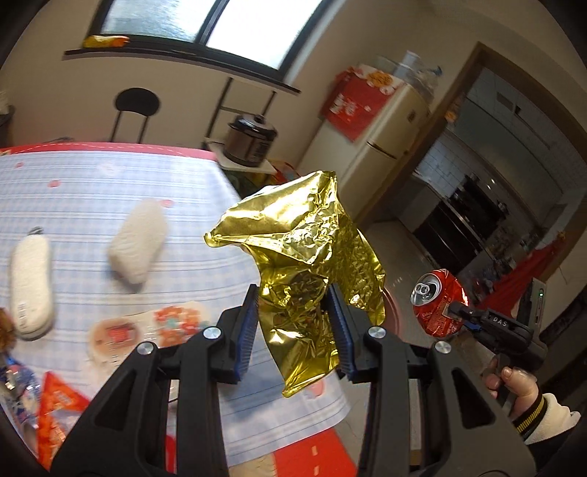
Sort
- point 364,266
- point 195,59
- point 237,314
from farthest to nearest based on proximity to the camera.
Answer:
point 195,59 > point 364,266 > point 237,314

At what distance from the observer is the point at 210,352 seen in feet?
0.219

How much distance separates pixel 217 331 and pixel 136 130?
1.436 m

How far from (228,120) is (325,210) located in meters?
1.480

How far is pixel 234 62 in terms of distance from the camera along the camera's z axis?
111.1 centimetres

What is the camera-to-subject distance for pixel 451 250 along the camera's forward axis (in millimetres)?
2569

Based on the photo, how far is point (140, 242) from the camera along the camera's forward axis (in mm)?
234

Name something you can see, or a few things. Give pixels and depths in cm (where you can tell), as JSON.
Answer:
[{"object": "table", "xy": [91, 191]}, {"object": "gold wrapper", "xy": [308, 264], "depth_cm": 11.2}]

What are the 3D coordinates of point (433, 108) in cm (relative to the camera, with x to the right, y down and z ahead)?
(111.8, -101.8, 134.5)

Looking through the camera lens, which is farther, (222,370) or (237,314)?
(237,314)

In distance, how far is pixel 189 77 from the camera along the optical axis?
953 mm

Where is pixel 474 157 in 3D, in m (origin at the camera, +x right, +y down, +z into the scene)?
(2.769, -1.191, 2.480)

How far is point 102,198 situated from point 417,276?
2736 millimetres

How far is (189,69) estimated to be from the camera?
91.3cm

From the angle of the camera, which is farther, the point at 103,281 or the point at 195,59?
the point at 195,59

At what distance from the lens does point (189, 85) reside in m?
0.989

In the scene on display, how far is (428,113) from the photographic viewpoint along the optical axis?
1317 mm

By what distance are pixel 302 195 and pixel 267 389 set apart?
22.8 centimetres
